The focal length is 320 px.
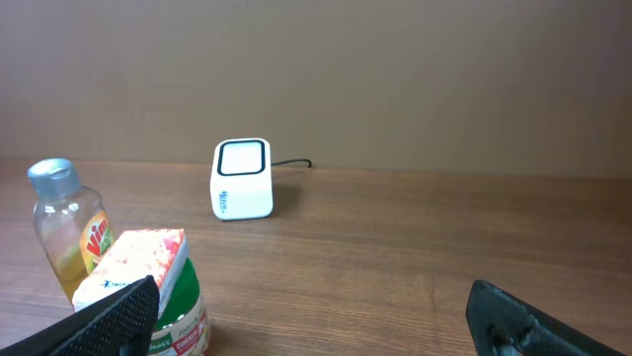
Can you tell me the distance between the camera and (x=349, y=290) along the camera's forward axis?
348mm

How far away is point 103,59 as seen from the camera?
24.44 inches

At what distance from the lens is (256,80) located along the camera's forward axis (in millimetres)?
590

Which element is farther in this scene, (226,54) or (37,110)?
(37,110)

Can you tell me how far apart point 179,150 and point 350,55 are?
0.404 m

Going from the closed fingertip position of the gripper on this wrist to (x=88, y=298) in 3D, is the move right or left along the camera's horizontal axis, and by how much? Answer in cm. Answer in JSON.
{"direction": "left", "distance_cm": 14.4}

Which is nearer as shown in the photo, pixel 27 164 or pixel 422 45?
pixel 422 45

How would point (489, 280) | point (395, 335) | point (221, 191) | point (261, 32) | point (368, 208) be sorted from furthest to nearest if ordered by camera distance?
point (261, 32)
point (368, 208)
point (221, 191)
point (489, 280)
point (395, 335)

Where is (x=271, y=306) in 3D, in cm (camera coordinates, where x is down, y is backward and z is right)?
(13.3, -33.1, -4.3)

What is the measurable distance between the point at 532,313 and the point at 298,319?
0.275m

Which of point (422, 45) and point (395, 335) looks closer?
point (395, 335)

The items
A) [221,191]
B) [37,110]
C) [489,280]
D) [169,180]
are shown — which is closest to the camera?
[489,280]

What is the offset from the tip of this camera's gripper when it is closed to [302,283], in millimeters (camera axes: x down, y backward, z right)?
(84, -265, -11)

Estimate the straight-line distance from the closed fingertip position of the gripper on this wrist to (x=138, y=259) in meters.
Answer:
0.191

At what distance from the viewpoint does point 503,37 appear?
1.624 feet

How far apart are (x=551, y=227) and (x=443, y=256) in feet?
0.584

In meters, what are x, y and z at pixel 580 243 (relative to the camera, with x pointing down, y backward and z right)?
(0.085, -0.406, 0.343)

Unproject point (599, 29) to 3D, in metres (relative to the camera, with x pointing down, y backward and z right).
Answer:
(-0.219, -0.471, 0.425)

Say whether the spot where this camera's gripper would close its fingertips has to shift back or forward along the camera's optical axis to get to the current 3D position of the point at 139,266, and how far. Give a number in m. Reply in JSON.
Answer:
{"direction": "forward", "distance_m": 0.133}

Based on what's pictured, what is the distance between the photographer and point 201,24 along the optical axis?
561 mm

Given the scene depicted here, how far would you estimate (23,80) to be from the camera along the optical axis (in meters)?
0.671

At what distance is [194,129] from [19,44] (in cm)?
38.3

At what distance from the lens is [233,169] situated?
0.484m

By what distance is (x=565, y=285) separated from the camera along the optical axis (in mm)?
343

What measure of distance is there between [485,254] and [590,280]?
0.341ft

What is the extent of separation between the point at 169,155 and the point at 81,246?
44.5 centimetres

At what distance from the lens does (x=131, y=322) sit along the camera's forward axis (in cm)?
8.1
